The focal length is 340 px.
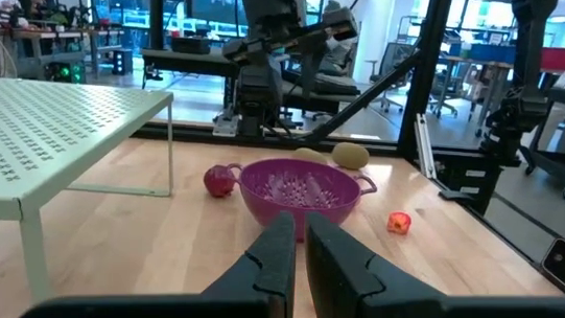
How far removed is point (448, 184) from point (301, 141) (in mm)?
370

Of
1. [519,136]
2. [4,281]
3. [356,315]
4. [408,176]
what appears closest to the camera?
[356,315]

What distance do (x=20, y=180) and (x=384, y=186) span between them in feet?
1.836

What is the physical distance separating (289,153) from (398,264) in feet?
1.280

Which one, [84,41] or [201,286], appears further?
[84,41]

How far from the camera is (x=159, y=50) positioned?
4.034 feet

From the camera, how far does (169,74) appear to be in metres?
1.250

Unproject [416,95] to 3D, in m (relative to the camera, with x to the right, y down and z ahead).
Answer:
(0.292, -0.138, 0.757)

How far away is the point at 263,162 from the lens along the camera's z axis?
479mm

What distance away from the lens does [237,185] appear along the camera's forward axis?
550 millimetres

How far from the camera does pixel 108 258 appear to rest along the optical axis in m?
0.350

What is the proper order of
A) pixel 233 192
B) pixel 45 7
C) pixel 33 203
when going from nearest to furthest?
pixel 33 203 → pixel 233 192 → pixel 45 7

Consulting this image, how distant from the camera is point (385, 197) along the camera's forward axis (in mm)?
585

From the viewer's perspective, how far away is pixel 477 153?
2.713 feet

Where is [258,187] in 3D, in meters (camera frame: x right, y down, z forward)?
(-0.033, 0.039, 0.455)

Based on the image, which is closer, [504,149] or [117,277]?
[117,277]

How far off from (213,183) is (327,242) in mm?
432

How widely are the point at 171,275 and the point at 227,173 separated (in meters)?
0.199

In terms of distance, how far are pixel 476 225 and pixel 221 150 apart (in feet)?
1.565

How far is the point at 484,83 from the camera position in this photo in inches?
156.28

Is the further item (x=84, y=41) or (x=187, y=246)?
(x=84, y=41)

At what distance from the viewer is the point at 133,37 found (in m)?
4.404

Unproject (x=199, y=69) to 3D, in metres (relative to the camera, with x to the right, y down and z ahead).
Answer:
(-0.295, -0.317, 1.191)
